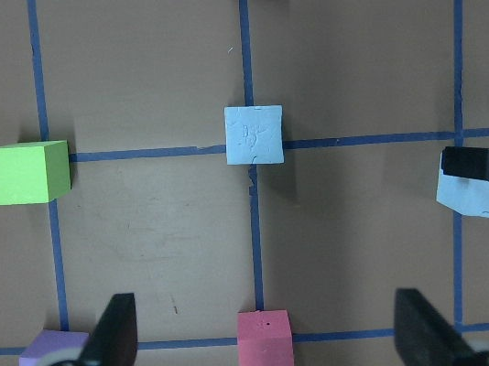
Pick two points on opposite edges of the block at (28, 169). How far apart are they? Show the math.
Real size ≈ 6.3 cm
Edge pixels: (26, 142), (31, 203)
Apparent size = √((31 - 26)² + (203 - 142)²) = 61 px
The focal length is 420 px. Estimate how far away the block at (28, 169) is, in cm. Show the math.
Depth = focal length × real size / apparent size = 420 × 6.3 / 61 = 43.4 cm
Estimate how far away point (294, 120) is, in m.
0.49
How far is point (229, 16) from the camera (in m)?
0.48
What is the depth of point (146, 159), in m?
0.50
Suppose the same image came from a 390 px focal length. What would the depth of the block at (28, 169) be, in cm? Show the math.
Depth = focal length × real size / apparent size = 390 × 6.3 / 61 = 40.3 cm
